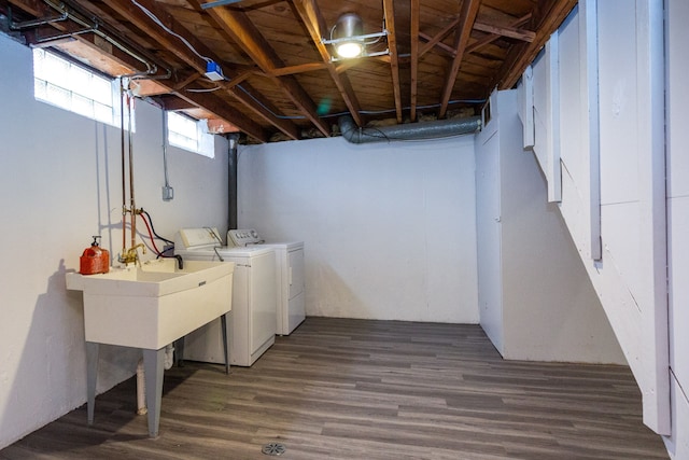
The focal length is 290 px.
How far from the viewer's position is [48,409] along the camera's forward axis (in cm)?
164

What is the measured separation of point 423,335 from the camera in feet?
9.40

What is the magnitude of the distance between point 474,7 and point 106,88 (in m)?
2.39

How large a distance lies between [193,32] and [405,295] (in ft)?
9.65

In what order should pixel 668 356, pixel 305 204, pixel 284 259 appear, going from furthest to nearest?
pixel 305 204 > pixel 284 259 > pixel 668 356

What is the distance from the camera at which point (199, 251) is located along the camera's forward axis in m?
2.40

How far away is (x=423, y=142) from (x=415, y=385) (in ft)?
7.86

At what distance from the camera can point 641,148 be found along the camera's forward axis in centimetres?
99

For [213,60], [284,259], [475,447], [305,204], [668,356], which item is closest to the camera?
[668,356]

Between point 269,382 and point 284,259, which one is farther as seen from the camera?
point 284,259

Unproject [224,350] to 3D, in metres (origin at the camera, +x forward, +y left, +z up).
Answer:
(2.18, 0.91, -0.91)

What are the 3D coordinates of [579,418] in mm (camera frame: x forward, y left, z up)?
(1646, -1338, -1072)

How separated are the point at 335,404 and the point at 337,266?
5.73 feet

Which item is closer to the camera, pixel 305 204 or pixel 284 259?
pixel 284 259

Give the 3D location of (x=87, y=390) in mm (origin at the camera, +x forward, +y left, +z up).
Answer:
(1657, 1470, -919)

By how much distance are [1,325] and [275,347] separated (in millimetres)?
1711

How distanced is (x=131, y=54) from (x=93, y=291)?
1421 mm

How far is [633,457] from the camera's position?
4.51 ft

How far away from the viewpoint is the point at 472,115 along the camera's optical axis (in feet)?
10.1

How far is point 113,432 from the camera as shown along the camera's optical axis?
5.21 feet

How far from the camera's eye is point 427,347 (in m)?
2.60

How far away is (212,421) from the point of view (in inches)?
65.6

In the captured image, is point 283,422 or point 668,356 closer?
point 668,356
